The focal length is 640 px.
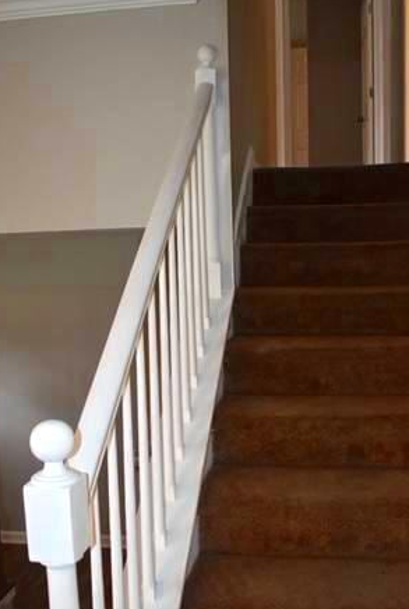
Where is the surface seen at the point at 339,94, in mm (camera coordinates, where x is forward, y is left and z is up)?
(6600, -1387, 2143)

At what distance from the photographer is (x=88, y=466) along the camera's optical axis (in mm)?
1083

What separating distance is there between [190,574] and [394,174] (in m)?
2.32

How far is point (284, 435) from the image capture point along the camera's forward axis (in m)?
1.99

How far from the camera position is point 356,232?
9.74 ft

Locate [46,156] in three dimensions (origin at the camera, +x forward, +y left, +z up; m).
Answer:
(2.42, 0.58, 0.54)

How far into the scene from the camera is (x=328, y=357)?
2.23 m

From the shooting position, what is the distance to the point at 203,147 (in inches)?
86.0

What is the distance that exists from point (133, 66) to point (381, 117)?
10.9ft

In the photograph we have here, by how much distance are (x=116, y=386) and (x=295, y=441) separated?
933 millimetres

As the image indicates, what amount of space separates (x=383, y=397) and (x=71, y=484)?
144cm

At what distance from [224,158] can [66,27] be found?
721 mm

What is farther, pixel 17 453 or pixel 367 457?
pixel 17 453

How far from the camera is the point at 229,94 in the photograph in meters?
2.41

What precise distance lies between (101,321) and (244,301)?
1.86 metres

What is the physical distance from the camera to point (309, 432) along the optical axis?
1982 mm

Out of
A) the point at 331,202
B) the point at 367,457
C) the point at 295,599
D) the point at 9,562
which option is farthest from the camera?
the point at 9,562

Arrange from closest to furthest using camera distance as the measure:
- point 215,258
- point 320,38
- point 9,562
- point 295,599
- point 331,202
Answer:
point 295,599, point 215,258, point 331,202, point 9,562, point 320,38

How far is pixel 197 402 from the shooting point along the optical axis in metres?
1.99

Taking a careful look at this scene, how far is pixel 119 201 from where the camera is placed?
238cm

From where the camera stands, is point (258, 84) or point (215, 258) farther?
point (258, 84)

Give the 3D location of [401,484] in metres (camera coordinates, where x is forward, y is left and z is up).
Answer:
(1.80, -0.58, -0.53)

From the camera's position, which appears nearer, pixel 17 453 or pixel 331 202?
pixel 331 202
